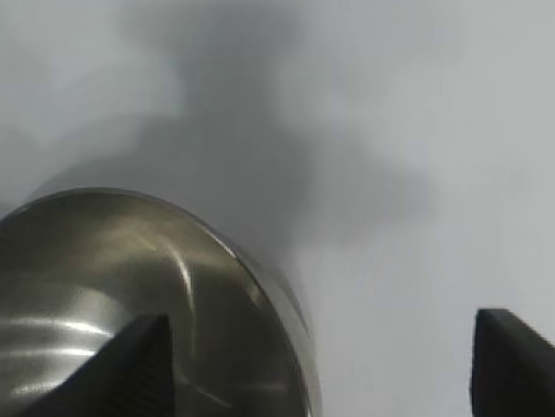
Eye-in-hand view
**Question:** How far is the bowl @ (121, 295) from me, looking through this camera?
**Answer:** 0.377 meters

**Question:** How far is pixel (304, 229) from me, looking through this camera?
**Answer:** 0.359 meters

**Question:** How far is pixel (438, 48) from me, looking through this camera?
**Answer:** 0.347 meters

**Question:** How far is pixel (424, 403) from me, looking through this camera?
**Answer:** 0.329 meters

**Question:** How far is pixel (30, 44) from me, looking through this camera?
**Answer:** 0.434 meters

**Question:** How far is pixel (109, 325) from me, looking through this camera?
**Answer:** 0.379 meters

